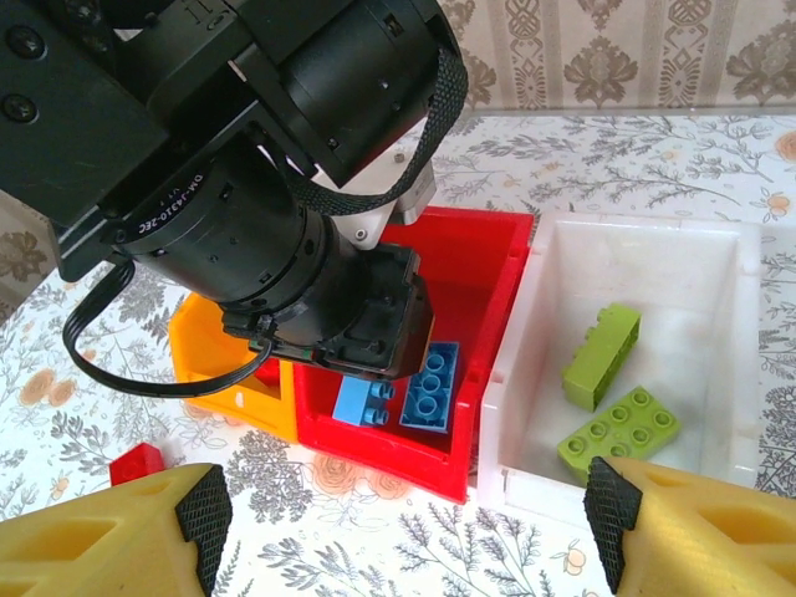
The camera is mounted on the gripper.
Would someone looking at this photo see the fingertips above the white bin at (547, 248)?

No.

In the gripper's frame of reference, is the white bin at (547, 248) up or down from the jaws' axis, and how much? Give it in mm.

It's 27 millimeters down.

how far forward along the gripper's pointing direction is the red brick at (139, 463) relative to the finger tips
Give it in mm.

211 millimeters along the approach axis.

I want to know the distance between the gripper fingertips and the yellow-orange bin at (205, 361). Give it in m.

The gap is 0.338 meters.

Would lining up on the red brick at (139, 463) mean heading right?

no

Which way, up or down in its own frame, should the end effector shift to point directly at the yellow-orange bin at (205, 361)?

Shift down.

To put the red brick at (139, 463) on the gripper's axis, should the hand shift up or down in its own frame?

Go down.

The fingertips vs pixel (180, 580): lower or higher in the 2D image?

The fingertips are higher in the 2D image.

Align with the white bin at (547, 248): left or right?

Pretty sure it's right.

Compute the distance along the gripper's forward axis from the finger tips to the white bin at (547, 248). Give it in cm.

That'd be 21.4 centimeters.

